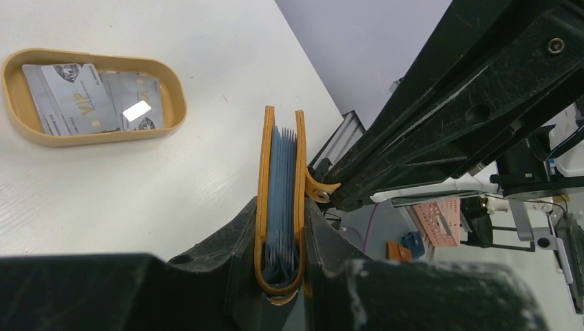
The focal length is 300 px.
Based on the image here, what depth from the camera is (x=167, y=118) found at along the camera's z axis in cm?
44.0

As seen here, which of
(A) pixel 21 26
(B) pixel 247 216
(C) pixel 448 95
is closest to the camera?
(B) pixel 247 216

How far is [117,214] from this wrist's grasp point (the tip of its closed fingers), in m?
0.318

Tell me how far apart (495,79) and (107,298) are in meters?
0.150

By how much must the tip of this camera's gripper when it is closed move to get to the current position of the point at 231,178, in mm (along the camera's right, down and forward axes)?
(-105, -1, 358)

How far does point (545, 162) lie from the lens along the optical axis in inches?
16.08

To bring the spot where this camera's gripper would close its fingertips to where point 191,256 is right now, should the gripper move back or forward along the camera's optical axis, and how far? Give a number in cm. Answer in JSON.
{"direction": "back", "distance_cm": 7.3}

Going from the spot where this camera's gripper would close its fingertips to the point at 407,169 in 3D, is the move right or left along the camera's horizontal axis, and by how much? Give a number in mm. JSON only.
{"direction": "right", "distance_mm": 70}

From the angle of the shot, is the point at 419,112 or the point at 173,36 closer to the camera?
the point at 419,112

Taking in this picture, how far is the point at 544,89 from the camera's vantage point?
124 mm

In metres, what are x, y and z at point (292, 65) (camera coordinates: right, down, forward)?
(-0.009, -0.241, 0.692)

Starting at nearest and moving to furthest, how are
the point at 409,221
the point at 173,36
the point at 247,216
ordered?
the point at 247,216 → the point at 173,36 → the point at 409,221

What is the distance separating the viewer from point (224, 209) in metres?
0.484

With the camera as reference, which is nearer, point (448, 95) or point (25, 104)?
point (448, 95)

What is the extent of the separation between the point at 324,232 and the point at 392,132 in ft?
0.249

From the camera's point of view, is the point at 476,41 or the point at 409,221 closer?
the point at 476,41

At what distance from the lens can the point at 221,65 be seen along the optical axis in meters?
0.543

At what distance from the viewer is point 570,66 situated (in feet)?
0.360

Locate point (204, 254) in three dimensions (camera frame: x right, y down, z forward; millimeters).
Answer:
(-24, 22, 77)

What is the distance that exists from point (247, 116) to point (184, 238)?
0.248 metres

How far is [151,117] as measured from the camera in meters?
0.421

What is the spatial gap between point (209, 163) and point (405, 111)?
38.9cm

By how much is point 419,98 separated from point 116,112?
1.262ft

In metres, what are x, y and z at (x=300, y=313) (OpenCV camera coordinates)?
(0.008, 0.264, 0.545)

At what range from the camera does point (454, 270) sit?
33 millimetres

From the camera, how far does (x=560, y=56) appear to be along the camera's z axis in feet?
0.363

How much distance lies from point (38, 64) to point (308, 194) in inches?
14.66
